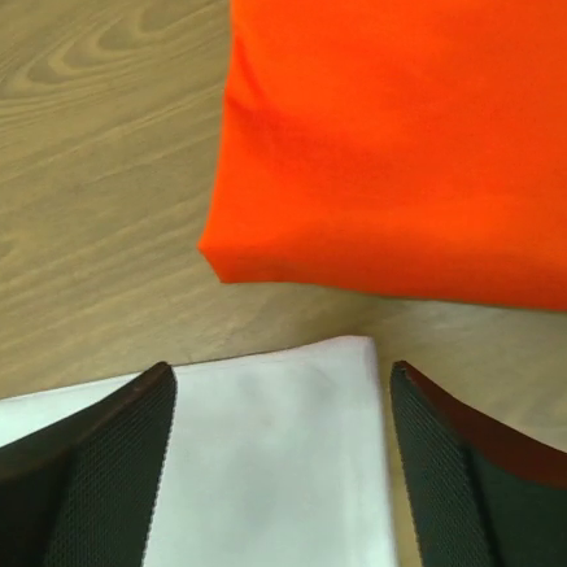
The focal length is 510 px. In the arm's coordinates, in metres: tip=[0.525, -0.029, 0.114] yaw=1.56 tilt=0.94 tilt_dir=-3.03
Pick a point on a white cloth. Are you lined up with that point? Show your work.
White cloth: pixel (273, 518)
Where the gripper would land if it went straight down: (319, 360)
Error right in the image ≈ -0.023 m
Error up in the image ≈ -0.073 m
Image right, in the arm's axes = (cos(yaw), sin(yaw)) = (cos(1.56), sin(1.56)) = (0.011, 1.000)
Image up, in the arm's axes = (-sin(yaw), cos(yaw)) = (-1.000, 0.011)
Move = error right · image right + error up · image up = -0.023 · (0.011, 1.000) + (-0.073) · (-1.000, 0.011) = (0.073, -0.024) m
Goal = tip + move = (0.525, -0.029) + (0.073, -0.024) = (0.598, -0.053) m
Distance to move = √(0.073² + (-0.024)²) = 0.077 m
Lined up (within 0.02 m)? 0.077 ≥ 0.02, so no
